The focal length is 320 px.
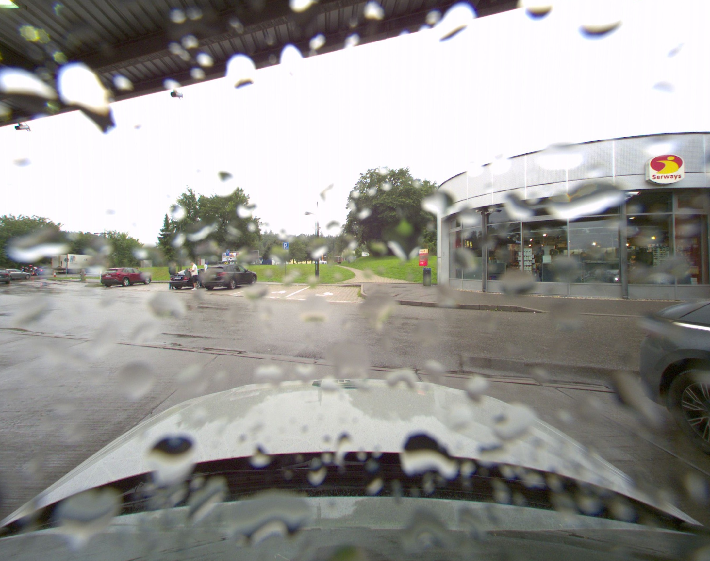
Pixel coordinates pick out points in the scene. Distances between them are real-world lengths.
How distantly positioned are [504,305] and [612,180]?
5979mm

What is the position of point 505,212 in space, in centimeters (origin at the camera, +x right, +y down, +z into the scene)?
(704, -318, 1531)

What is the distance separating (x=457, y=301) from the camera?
10740mm

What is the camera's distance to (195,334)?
6882 mm

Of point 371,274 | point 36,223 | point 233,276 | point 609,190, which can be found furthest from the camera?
point 36,223

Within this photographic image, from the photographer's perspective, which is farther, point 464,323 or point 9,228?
point 9,228

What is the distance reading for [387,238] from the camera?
48.2 metres

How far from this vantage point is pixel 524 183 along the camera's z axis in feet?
41.0

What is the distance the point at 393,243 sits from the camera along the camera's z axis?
164 ft

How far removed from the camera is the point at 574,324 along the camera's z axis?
7.96 m

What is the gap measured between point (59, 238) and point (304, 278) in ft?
250

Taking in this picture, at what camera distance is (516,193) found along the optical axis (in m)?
12.7

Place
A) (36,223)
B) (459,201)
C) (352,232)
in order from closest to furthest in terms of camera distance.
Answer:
(459,201) < (352,232) < (36,223)

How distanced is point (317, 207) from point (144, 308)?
48.1 feet

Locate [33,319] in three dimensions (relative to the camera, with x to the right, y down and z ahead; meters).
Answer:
(-9.34, 1.14, 8.68)

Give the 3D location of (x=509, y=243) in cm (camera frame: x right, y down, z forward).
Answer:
(927, -222, 1970)

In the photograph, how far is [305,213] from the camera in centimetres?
2171

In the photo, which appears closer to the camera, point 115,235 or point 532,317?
point 532,317

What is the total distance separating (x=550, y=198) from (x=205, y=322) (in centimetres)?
1281

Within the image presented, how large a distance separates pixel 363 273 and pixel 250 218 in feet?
113

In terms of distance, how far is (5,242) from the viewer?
162ft

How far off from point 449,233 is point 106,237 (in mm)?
77759

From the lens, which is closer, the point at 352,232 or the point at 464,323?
the point at 464,323
